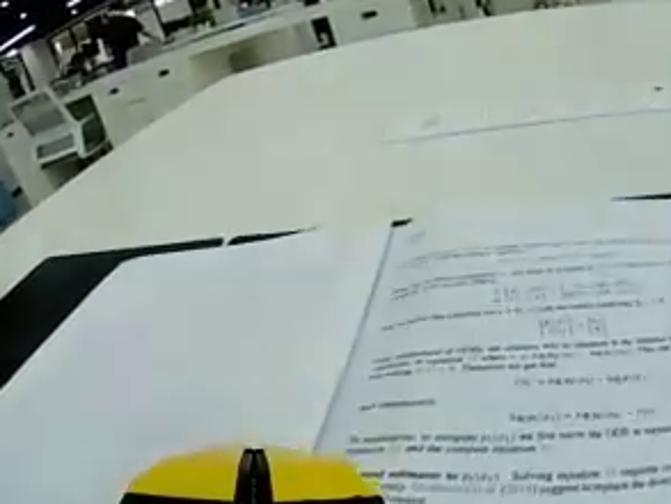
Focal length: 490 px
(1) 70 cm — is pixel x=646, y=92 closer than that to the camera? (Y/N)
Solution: Y
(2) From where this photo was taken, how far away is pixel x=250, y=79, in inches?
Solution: 32.8 in
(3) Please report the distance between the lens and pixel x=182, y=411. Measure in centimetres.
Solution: 16.1 cm
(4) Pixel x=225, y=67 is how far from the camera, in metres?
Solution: 2.625 m
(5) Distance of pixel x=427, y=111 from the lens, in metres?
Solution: 0.402 m
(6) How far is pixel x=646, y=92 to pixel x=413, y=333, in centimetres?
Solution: 31.7 cm
